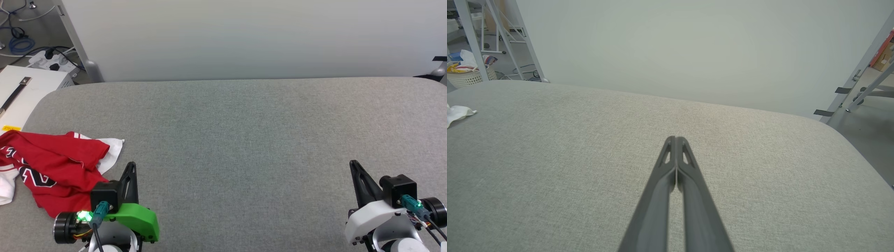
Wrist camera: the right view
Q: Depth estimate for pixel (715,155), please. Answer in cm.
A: 29.0 centimetres
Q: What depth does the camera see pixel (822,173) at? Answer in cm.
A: 28.2 centimetres
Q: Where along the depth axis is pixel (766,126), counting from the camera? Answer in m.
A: 0.376 metres
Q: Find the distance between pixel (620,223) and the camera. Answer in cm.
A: 20.1 centimetres
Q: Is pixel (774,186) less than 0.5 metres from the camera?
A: yes
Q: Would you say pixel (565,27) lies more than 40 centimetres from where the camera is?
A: yes
